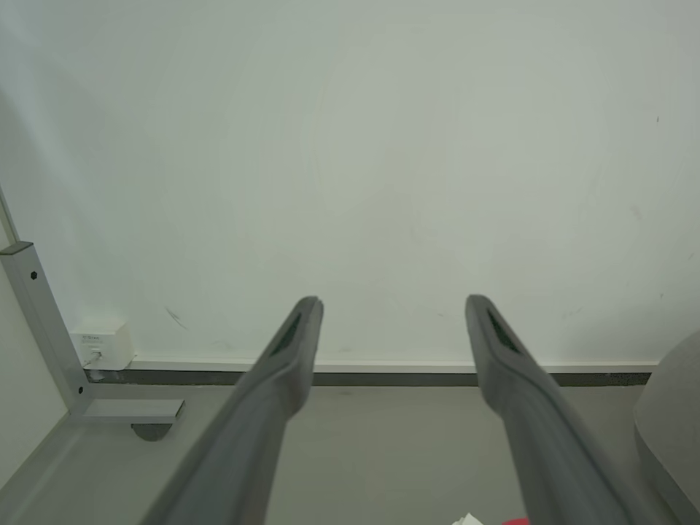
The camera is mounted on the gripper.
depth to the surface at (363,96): 0.57 metres
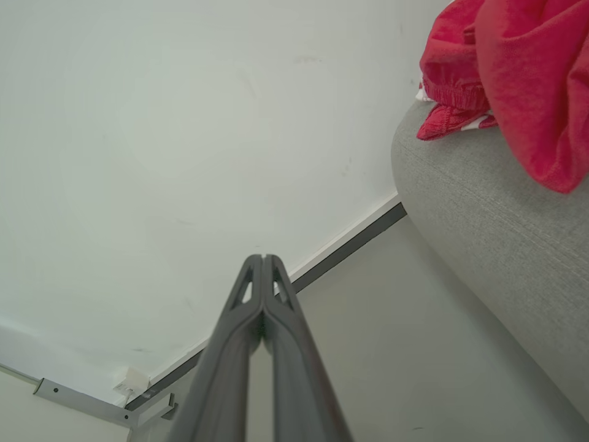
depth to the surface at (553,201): 0.20 metres
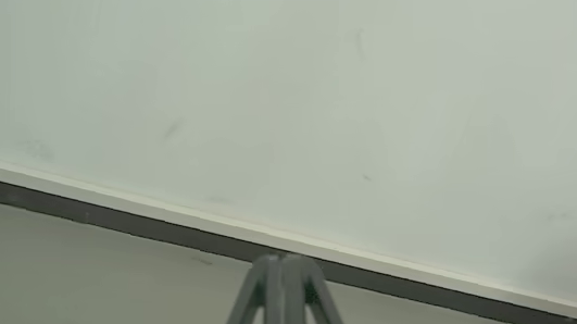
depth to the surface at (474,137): 0.72 metres
